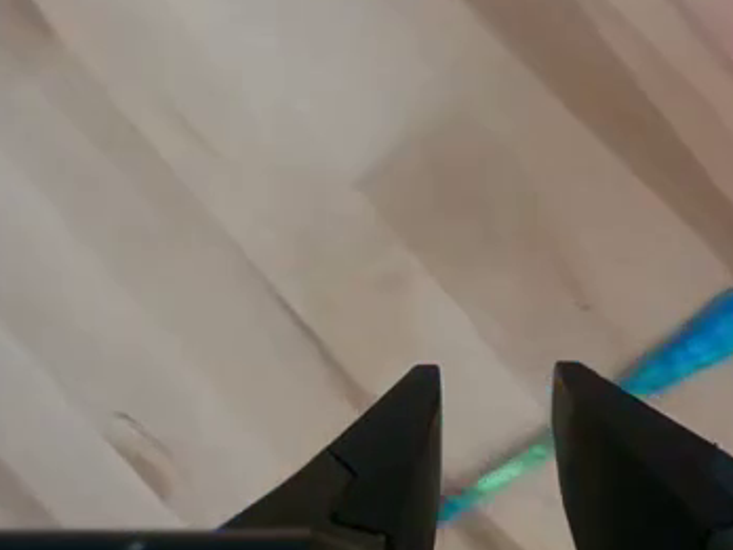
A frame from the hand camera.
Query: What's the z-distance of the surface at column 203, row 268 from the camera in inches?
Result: 9.9 inches.
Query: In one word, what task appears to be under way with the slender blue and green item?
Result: Grasping
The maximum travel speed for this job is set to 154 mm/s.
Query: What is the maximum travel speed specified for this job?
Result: The maximum travel speed is 154 mm/s.
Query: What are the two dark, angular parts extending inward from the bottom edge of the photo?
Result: The jaws of a gripper
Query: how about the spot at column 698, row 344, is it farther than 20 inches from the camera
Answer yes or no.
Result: No.
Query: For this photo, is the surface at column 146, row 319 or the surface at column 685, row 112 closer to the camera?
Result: The surface at column 685, row 112.
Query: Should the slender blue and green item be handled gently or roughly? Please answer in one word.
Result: Gently
